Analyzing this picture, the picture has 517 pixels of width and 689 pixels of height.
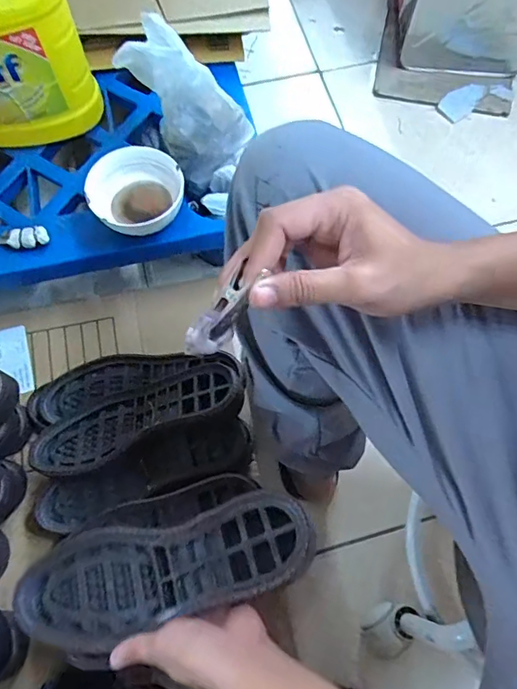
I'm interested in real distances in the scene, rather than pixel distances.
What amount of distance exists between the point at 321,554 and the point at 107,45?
76.6cm

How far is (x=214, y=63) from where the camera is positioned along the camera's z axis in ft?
2.431

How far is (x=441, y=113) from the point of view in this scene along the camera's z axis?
894 mm

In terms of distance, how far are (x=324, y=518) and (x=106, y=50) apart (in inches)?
28.60

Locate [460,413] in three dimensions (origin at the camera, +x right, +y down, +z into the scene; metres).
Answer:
(0.130, 0.044, 0.312)

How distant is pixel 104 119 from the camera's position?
0.685 m

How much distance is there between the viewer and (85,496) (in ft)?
2.010

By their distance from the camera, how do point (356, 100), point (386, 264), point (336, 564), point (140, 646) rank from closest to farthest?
1. point (386, 264)
2. point (140, 646)
3. point (336, 564)
4. point (356, 100)

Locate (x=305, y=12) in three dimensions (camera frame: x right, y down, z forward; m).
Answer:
(0.093, -0.654, 0.956)

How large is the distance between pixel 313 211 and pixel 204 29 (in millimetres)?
633

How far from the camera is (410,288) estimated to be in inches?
10.18

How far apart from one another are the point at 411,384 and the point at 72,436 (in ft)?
1.509

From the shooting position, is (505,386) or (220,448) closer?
(505,386)

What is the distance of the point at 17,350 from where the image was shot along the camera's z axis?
705 millimetres

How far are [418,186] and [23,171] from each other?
0.547 metres

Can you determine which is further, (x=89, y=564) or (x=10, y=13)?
(x=10, y=13)

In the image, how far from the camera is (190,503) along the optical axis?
21.87 inches

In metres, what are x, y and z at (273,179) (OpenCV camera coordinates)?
(0.010, -0.110, 0.324)

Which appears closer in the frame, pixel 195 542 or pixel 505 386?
pixel 505 386

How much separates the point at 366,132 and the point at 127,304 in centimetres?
53.6

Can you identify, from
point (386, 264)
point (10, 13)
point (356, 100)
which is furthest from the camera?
point (356, 100)

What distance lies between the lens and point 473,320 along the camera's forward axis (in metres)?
0.310

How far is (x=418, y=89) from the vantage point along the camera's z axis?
35.87 inches
